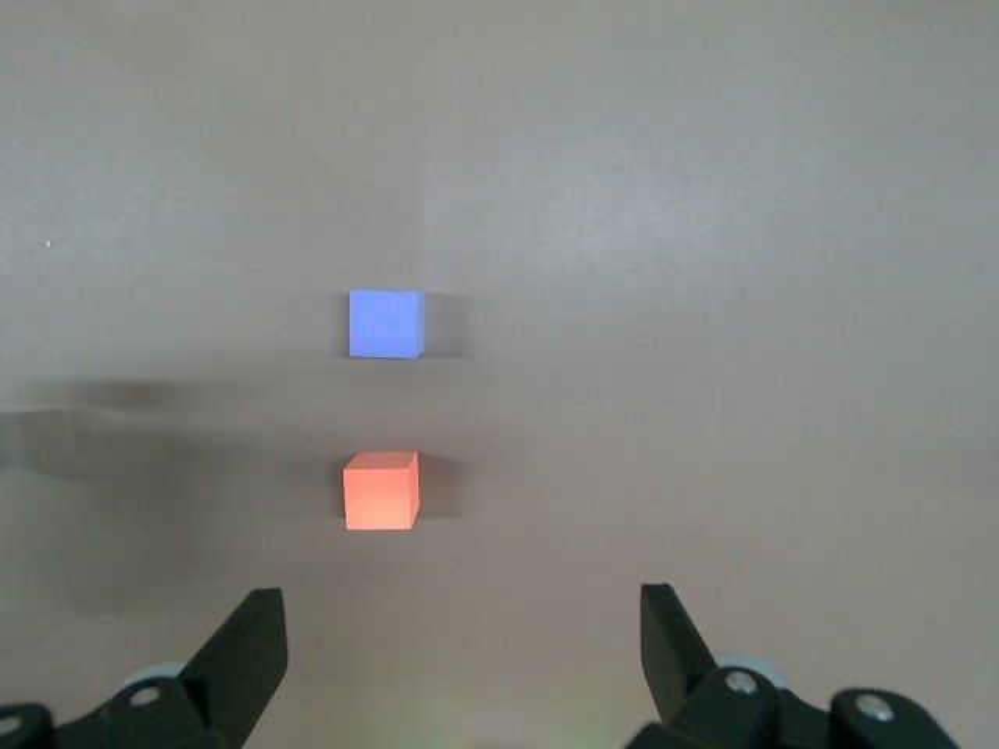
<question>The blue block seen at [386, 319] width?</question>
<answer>0.066 m</answer>
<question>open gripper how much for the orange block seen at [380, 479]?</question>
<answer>0.068 m</answer>
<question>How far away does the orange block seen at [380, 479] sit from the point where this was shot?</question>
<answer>0.569 m</answer>
